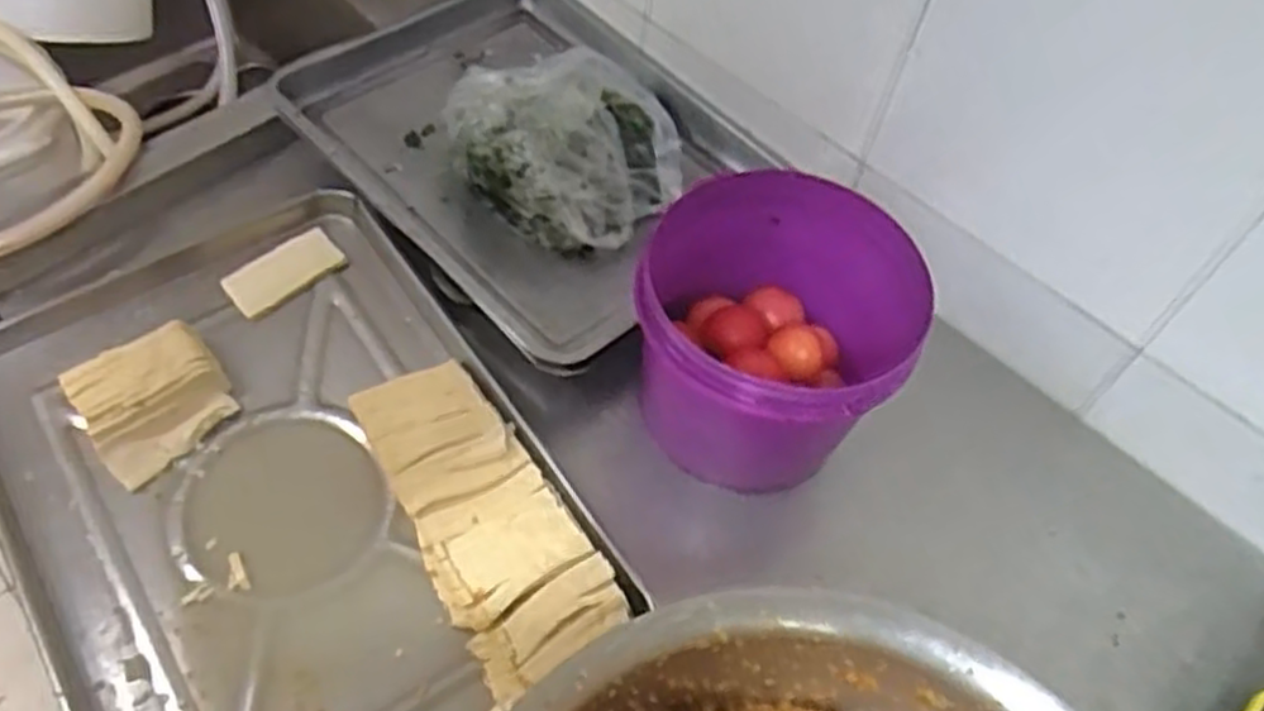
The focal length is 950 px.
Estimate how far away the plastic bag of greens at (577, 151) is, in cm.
97.6
